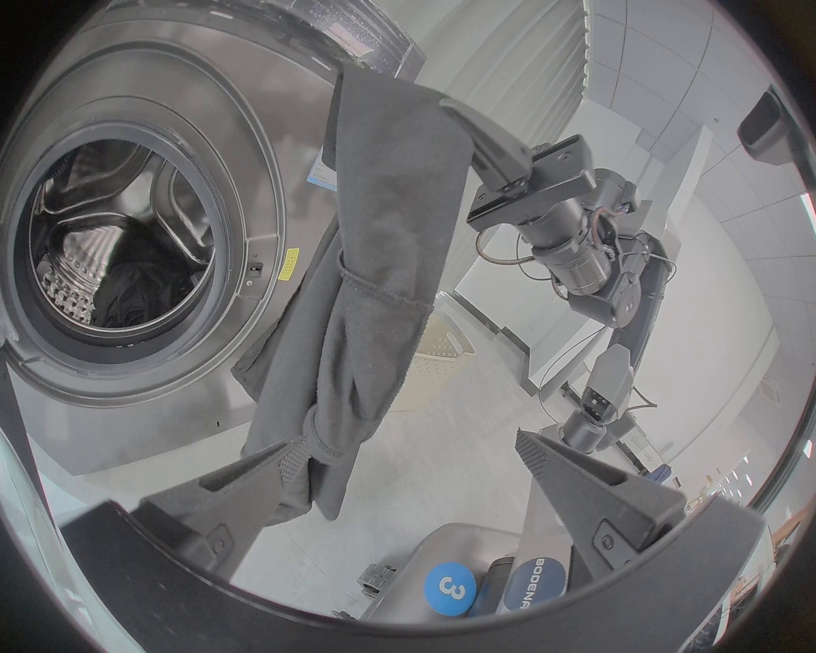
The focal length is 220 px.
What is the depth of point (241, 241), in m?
0.224
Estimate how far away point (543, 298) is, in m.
2.188
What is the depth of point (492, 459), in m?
0.855
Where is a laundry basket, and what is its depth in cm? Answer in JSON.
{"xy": [434, 370], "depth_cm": 70.5}
